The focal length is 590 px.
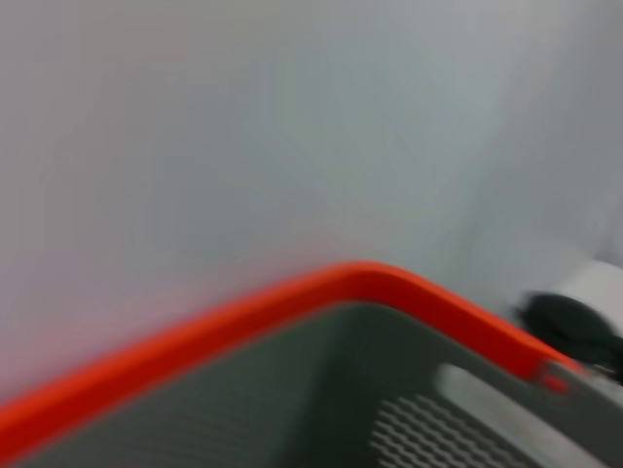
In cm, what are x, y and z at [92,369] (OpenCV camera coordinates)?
(-9.2, 5.7, 25.9)

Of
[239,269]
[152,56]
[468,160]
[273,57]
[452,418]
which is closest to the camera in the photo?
[152,56]

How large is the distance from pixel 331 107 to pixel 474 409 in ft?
0.644

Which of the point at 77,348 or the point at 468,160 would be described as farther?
the point at 468,160

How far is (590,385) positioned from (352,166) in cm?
16.8

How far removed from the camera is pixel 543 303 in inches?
19.01

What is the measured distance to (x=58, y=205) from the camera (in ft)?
0.748

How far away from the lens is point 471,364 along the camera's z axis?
341 mm

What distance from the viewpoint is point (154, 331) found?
0.961 ft

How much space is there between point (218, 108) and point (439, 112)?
6.84 inches

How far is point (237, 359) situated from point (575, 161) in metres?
0.430

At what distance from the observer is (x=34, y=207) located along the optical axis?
22.2 cm

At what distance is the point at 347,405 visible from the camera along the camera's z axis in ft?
1.311

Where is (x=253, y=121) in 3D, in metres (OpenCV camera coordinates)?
(-0.023, -0.054, 0.273)

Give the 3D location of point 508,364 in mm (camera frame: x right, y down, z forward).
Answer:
(111, 69, 326)

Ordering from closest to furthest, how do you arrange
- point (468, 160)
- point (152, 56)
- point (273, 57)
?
point (152, 56) < point (273, 57) < point (468, 160)

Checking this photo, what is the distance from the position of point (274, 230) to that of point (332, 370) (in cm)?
11.6

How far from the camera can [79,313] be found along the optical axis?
0.258m

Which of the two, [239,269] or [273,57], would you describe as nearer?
[273,57]

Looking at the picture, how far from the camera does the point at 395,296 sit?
0.358 meters

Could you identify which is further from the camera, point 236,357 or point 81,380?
point 236,357

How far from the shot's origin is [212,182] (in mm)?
275

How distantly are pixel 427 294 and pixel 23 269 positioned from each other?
21.5 cm
